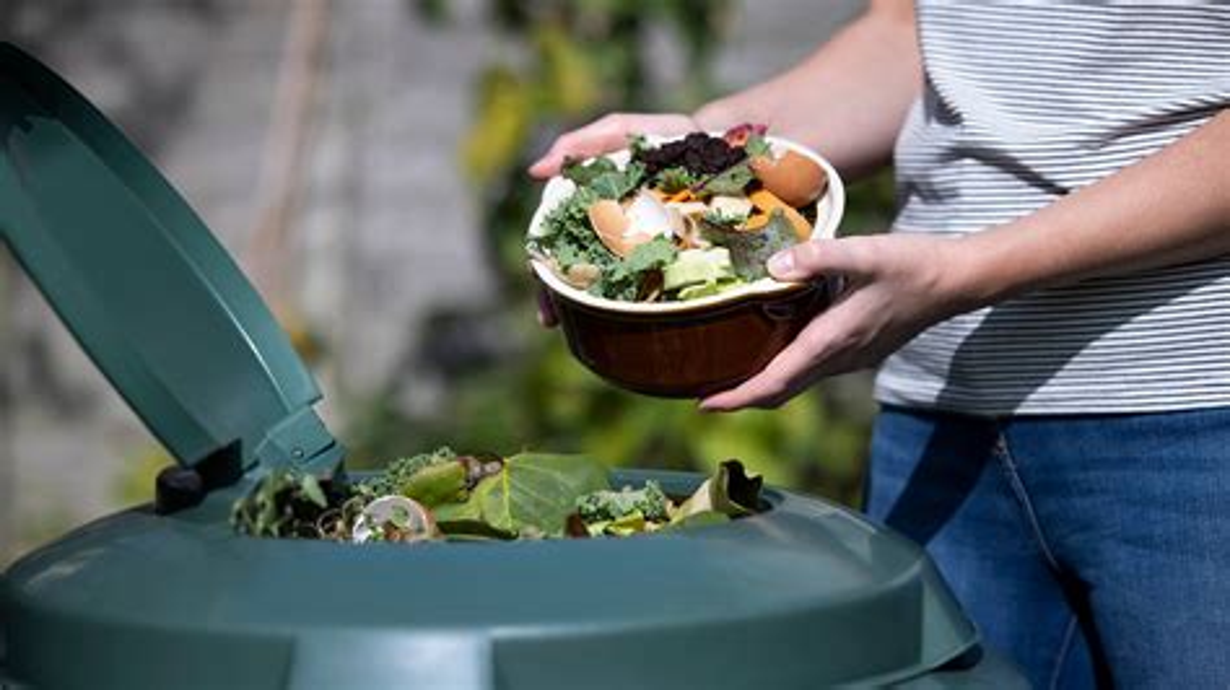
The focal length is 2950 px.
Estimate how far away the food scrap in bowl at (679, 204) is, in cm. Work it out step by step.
Endpoints: (530, 224), (825, 198)
Physical size ≈ 17.3 cm
Apparent size = sqrt((825 - 530)^2 + (224 - 198)^2) = 296 px
Depth = focal length * physical size / apparent size = 2950 * 17.3 / 296 = 172.4 cm
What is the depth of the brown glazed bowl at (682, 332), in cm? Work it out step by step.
Endpoints: (528, 235), (837, 235)
Physical size ≈ 17.7 cm
Apparent size = 837 - 528 = 309 px
Depth = focal length * physical size / apparent size = 2950 * 17.7 / 309 = 169.0 cm
